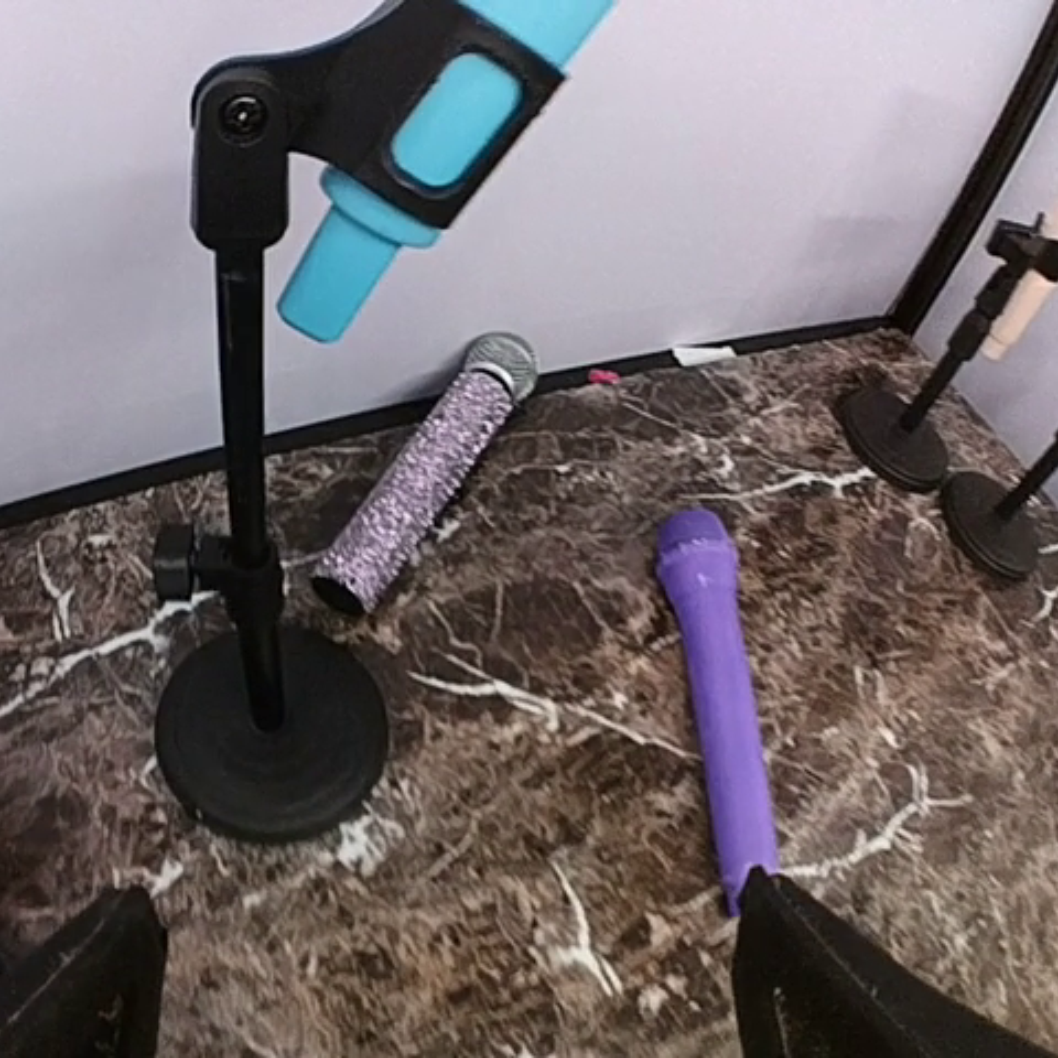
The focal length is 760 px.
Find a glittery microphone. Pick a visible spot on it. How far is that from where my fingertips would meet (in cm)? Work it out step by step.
Where the fingertips would meet: pixel (449, 932), depth ≈ 9.2 cm
Glittery microphone: pixel (373, 549), depth ≈ 39.1 cm
Forward = object depth - fingertip depth = 39.1 - 9.2 = 29.9 cm
Right of the fingertips ≈ -3.3 cm
Down from the fingertips ≈ -4.5 cm
Straight-line distance = √(forward² + right² + down²) = √(29.9² + (-3.3)² + (-4.5)²) = 30.4 cm
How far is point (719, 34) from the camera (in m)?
0.371
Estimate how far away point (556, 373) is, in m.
0.567
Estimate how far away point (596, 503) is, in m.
0.476
